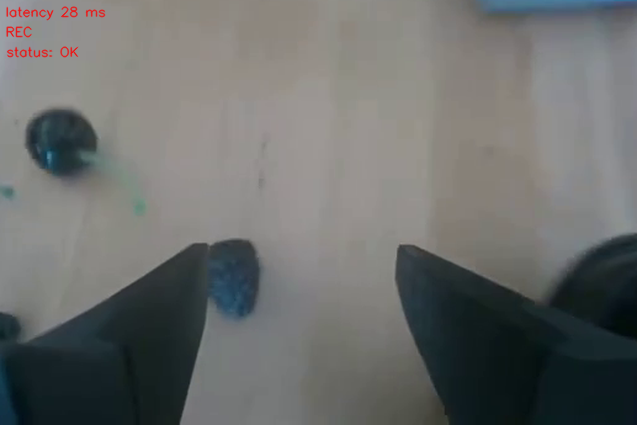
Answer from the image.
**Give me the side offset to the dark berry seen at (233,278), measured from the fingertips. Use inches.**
0.8 inches left

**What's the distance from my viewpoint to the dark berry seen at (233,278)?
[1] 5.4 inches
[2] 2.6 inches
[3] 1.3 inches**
1

